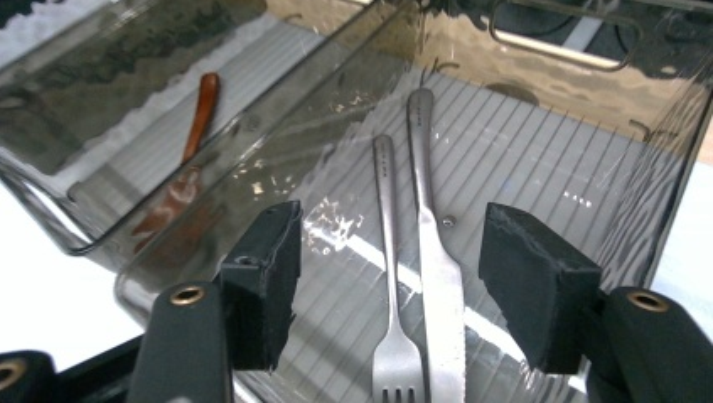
Where along the depth axis is point column 110, row 319, counting from the camera (metres)? Tell me briefly.
About 0.210 m.
Where along the depth axis is point column 503, row 103, counting from the camera (metres)? Tell me briefly.
Roughly 0.257 m.
What's farther from the viewpoint: point column 376, row 145 or point column 304, row 316? Answer in a sentence.
Point column 376, row 145 is deeper.
If I'm looking through this camera, how far away is point column 201, row 123 (metres)? Answer in a sentence.
That's 0.278 m.
